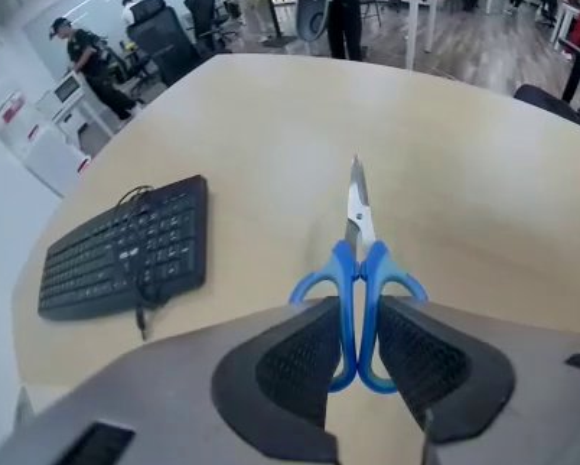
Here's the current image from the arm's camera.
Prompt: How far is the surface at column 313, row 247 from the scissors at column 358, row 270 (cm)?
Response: 9.5 centimeters

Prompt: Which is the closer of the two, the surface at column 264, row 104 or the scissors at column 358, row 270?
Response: the scissors at column 358, row 270

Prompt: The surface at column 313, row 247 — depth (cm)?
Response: 21.0 centimeters

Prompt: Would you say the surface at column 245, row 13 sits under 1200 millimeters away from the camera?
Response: no

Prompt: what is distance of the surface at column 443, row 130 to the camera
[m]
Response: 0.215 meters

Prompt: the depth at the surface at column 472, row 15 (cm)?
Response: 176.2 centimeters

